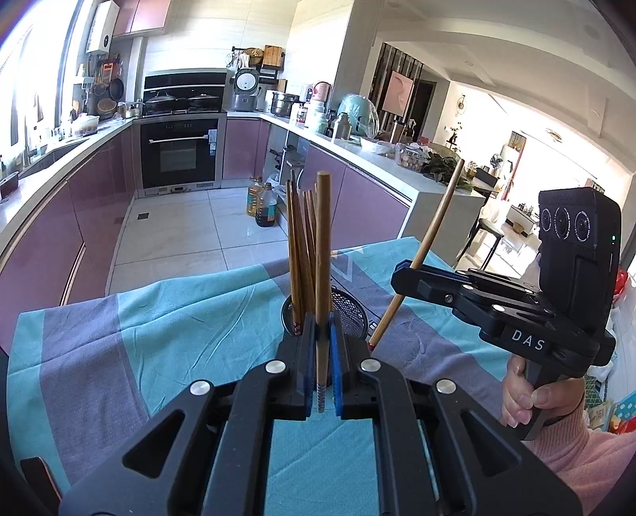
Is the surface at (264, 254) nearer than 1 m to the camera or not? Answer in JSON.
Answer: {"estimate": false}
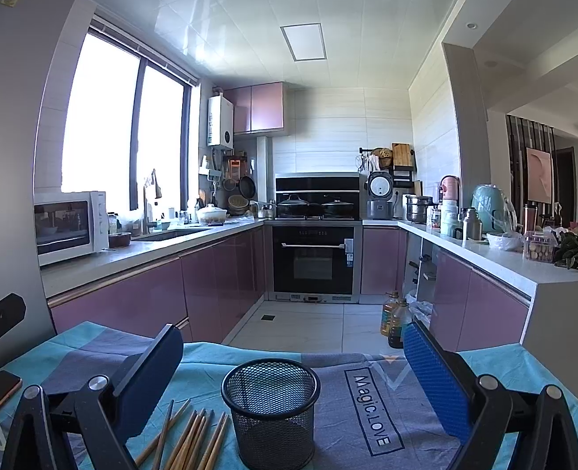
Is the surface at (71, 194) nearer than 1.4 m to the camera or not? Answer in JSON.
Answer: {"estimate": true}
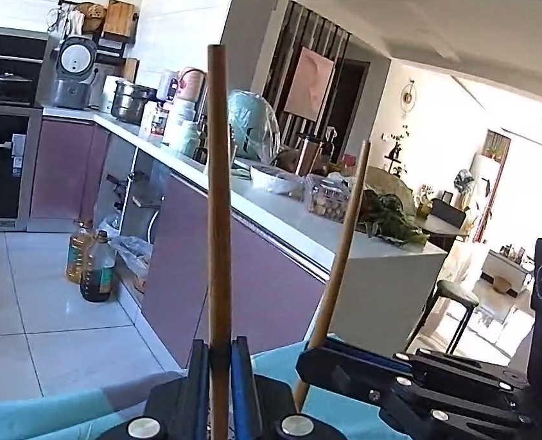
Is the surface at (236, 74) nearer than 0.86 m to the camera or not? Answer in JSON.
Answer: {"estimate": false}
